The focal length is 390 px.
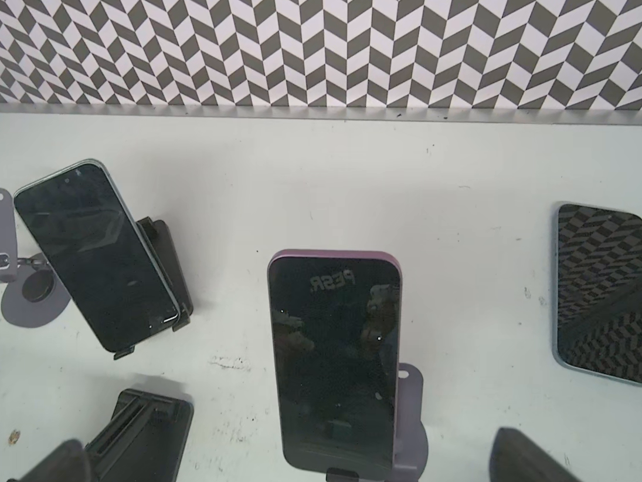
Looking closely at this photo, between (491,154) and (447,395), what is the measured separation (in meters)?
0.246

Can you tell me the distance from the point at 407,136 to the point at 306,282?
0.315m

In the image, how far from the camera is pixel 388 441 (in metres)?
0.237

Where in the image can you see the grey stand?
[410, 418]

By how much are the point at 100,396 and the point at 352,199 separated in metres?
0.308

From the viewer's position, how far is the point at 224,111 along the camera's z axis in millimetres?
513

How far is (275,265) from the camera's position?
0.206 metres

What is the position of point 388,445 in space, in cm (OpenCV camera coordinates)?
(3.7, 11.1, 23.8)

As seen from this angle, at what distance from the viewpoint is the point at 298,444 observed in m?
0.247

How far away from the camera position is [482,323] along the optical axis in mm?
368

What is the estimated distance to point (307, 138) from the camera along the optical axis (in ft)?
1.563

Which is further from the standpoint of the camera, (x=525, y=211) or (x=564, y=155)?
(x=564, y=155)

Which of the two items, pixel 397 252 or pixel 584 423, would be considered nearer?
pixel 584 423

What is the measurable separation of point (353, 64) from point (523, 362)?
31.9cm

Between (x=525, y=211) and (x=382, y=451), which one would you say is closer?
(x=382, y=451)

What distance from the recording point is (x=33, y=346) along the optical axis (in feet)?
1.178

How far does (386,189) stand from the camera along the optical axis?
0.438 metres

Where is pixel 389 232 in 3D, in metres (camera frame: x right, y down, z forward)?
(0.066, -0.008, 0.414)
